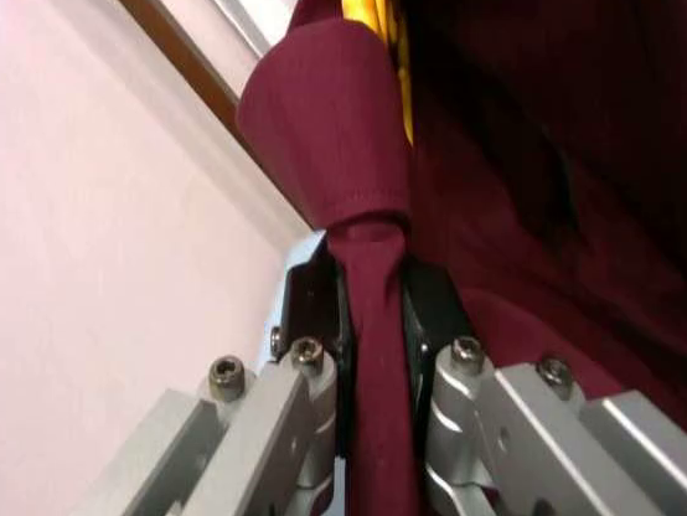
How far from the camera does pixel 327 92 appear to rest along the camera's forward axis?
125mm

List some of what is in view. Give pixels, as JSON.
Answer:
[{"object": "hanger", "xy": [375, 14]}]

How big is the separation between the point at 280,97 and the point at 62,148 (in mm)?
568

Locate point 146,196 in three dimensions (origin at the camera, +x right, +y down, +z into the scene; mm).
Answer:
(-318, -74, 626)

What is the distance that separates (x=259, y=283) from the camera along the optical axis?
75.4cm

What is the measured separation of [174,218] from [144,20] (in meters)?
0.232

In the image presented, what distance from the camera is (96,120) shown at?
0.605 meters

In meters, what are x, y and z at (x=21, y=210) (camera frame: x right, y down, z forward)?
(-0.403, -0.045, 0.472)

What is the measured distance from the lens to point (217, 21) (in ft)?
3.181

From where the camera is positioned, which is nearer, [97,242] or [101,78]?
[97,242]

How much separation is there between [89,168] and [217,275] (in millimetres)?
230

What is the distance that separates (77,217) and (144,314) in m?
0.133

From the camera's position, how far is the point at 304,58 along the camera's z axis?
0.415 feet

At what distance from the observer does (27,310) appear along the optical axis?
439 mm

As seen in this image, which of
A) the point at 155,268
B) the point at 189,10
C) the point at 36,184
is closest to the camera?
the point at 36,184

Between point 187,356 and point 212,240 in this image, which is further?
point 212,240

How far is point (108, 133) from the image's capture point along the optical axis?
2.016ft

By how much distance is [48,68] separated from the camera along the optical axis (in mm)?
574
